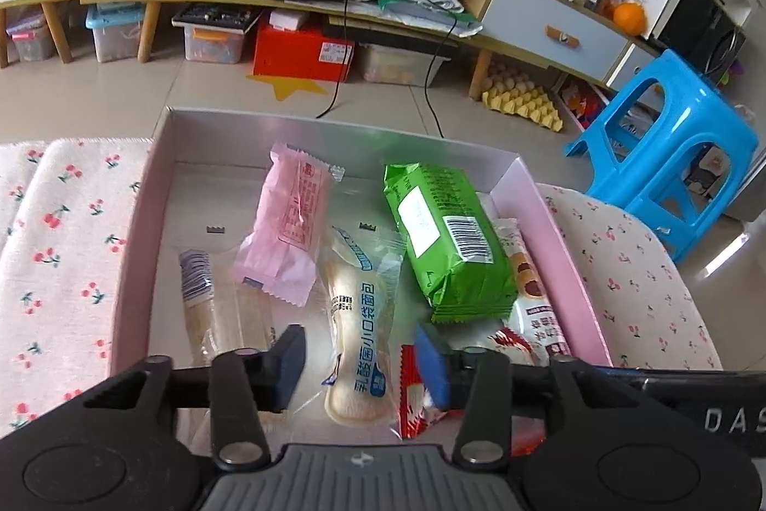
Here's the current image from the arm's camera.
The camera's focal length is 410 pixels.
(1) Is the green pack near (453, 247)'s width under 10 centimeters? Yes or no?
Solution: yes
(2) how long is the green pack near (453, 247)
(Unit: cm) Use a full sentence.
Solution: Judging from the image, the green pack near (453, 247) is about 9.7 centimeters long.
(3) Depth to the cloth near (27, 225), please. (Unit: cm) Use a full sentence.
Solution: The depth at the cloth near (27, 225) is 18.8 centimeters.
